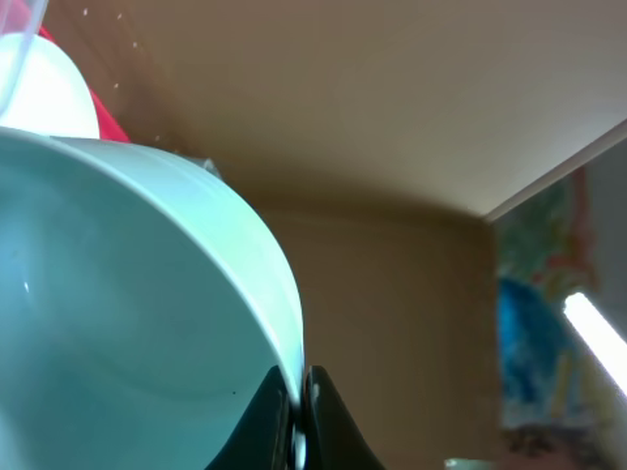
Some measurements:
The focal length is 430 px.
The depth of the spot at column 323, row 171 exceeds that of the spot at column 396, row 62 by thirty-five centimetres.
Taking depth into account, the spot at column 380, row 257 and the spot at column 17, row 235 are one hundred seven centimetres apart.
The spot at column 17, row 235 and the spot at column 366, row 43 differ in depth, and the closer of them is the spot at column 17, row 235.
